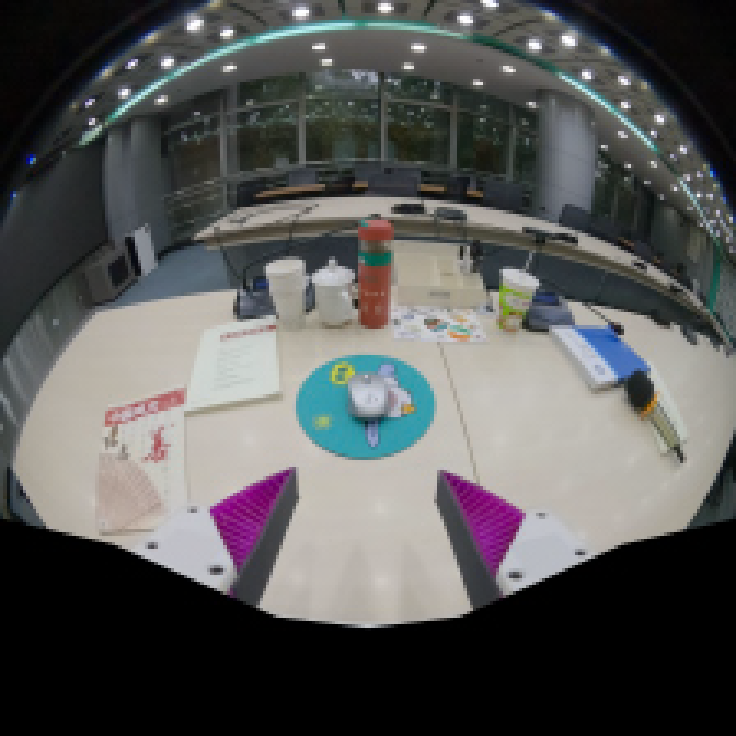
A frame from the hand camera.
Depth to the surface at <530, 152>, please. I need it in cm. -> 386.7 cm
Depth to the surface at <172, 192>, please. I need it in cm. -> 353.1 cm
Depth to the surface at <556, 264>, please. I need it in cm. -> 244.1 cm
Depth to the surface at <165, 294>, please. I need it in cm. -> 248.4 cm
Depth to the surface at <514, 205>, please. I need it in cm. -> 262.6 cm
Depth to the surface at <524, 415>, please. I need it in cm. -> 43.4 cm
